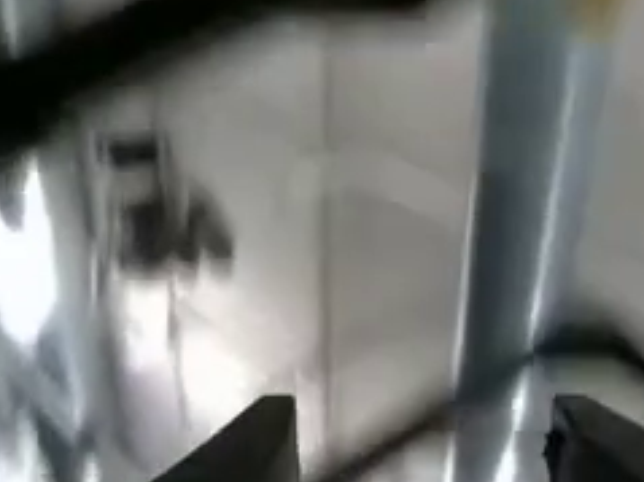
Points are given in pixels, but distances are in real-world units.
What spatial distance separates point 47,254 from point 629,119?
9.725 feet

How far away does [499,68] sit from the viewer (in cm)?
185.8

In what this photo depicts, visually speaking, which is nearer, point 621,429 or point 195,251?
point 621,429

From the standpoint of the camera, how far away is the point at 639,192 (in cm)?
214.5

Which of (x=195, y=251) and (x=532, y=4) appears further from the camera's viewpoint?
(x=195, y=251)

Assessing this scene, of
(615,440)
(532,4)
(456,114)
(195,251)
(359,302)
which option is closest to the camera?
(615,440)

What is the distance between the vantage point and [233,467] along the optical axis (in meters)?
0.080

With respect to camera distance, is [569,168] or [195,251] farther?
[195,251]

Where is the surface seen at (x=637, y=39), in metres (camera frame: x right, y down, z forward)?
(0.732, -0.468, 2.023)

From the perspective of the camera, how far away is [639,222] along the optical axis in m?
2.173

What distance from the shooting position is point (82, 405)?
4.444 m

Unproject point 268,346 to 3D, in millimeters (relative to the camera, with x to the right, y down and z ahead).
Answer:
(-215, 423, 3498)

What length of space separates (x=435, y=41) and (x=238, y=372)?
71.54 inches

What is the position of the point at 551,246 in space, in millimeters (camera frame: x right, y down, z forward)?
(535, 14, 2025)

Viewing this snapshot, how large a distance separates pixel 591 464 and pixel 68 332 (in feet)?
14.636

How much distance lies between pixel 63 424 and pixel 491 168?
319.7cm

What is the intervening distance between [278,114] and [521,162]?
1.283 metres

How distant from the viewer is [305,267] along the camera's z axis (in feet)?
10.393

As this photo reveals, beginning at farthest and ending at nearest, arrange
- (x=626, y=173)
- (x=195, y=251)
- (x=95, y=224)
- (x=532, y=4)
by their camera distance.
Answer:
(x=95, y=224), (x=195, y=251), (x=626, y=173), (x=532, y=4)

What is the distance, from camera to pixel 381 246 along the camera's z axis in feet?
9.341

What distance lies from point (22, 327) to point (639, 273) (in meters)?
3.103

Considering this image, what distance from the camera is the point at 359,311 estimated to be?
3030 mm

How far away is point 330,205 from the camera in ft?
9.775
